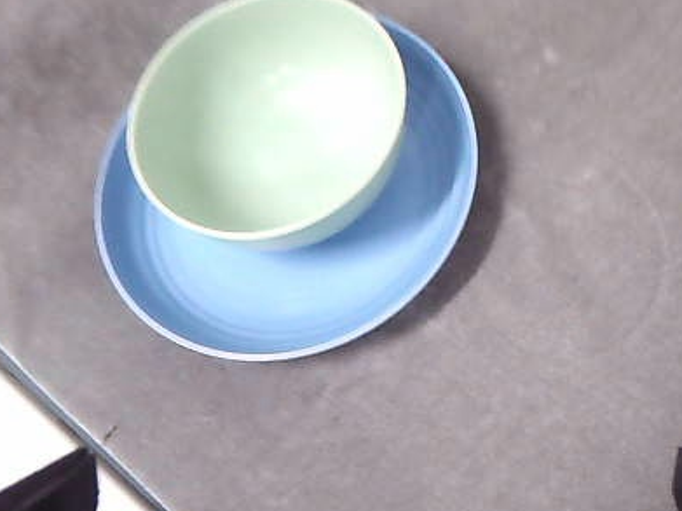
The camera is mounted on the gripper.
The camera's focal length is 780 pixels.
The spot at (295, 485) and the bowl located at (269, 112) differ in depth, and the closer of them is the spot at (295, 485).
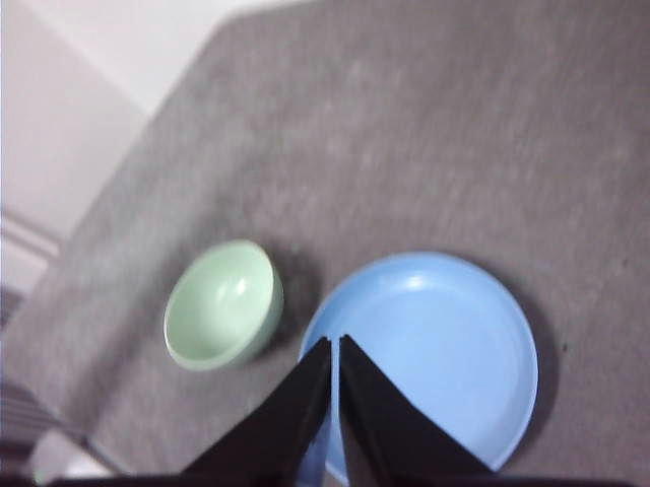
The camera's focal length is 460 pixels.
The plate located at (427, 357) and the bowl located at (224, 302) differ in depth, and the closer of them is the plate.
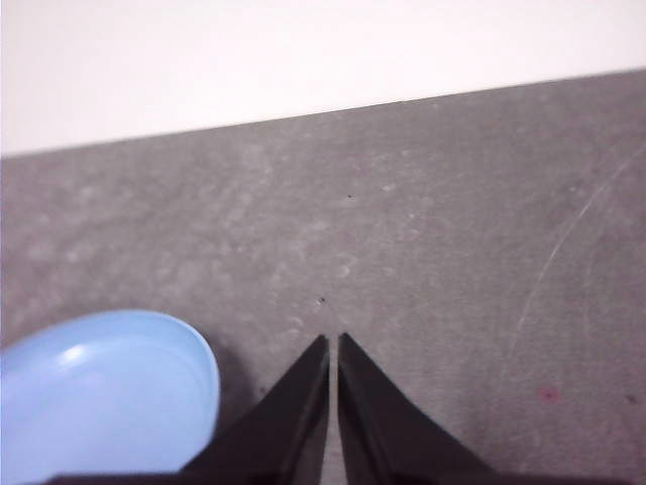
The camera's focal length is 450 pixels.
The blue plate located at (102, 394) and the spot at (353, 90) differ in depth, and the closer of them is the blue plate located at (102, 394).
